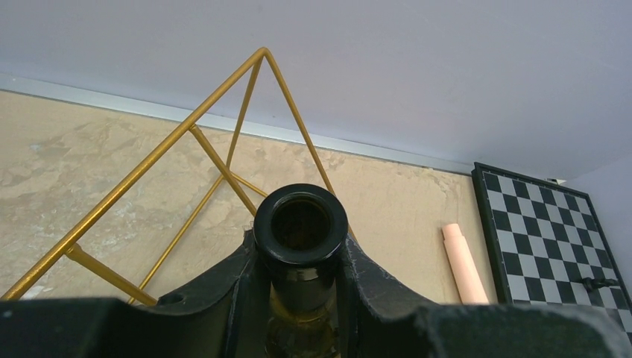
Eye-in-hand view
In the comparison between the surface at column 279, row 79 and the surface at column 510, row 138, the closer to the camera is the surface at column 279, row 79.
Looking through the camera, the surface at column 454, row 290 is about 456 millimetres away.
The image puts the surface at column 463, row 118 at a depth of 488 millimetres.
